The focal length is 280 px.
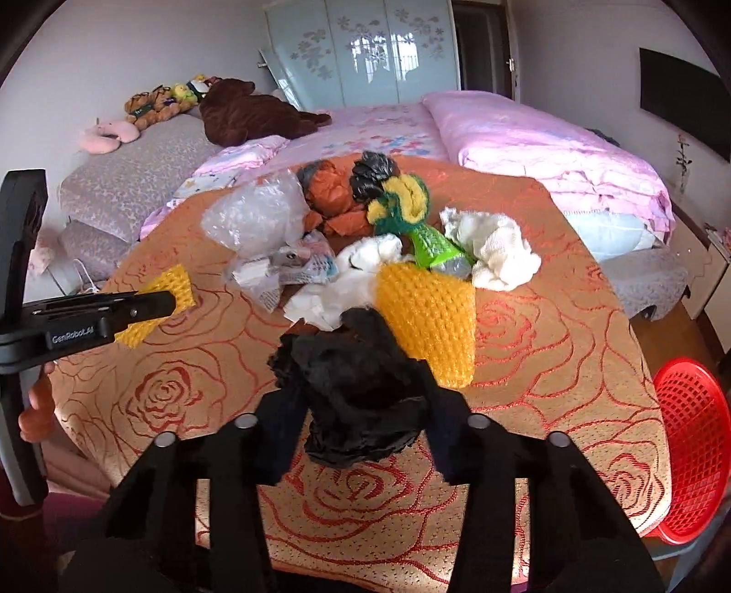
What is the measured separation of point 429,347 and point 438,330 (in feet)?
0.04

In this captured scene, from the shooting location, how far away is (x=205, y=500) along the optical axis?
0.346ft

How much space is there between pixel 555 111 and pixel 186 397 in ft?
12.00

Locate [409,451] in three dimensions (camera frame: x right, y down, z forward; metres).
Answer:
(0.022, 0.077, 0.124)

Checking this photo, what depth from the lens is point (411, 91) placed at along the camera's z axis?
2718 millimetres

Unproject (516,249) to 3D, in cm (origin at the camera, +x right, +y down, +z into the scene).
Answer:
(9.4, -3.0, 15.7)

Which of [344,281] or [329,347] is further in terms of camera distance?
[344,281]

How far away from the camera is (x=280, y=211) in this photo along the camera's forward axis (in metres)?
0.19

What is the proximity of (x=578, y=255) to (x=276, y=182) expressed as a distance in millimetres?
273

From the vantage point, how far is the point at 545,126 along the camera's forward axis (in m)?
0.68

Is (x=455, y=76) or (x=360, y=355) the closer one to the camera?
(x=360, y=355)

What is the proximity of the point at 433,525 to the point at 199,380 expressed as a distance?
0.17m

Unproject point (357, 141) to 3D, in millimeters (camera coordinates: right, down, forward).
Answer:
(-29, -628, 1023)

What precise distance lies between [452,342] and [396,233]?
0.10 metres

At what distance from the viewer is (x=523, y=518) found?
0.09m

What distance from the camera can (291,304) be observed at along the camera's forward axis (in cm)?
18.7

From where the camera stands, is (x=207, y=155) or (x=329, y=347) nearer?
(x=329, y=347)

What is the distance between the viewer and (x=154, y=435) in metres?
0.13

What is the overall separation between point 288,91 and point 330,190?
3.69m

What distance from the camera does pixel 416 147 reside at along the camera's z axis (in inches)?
34.16

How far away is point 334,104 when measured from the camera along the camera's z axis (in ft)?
9.62

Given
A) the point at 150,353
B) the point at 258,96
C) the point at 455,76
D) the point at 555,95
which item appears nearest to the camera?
the point at 150,353

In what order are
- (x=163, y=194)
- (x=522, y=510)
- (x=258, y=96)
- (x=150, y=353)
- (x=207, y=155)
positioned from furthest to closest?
(x=258, y=96) → (x=207, y=155) → (x=163, y=194) → (x=150, y=353) → (x=522, y=510)
